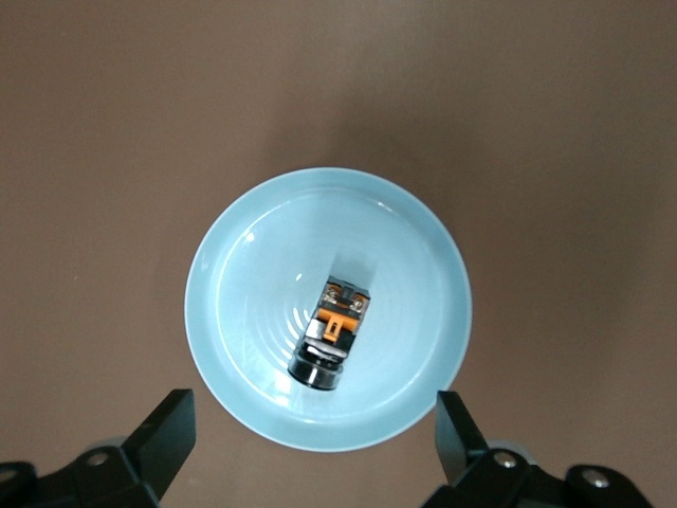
The lateral and vertical move bringing the gripper in line with the blue plate seen at (307, 227) is 1.3 centimeters to the left and 7.3 centimeters up.
The along-axis distance from the fingertips to the blue plate seen at (307, 227) works out to 11.5 centimeters.
